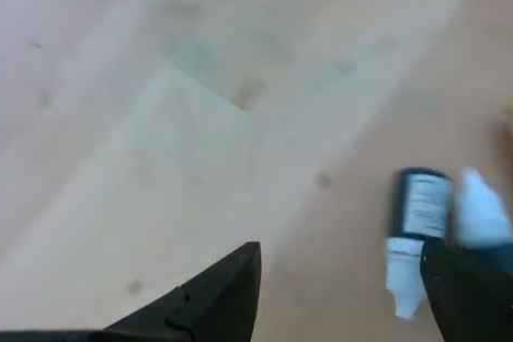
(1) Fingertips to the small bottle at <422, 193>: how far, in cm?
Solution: around 3.5 cm
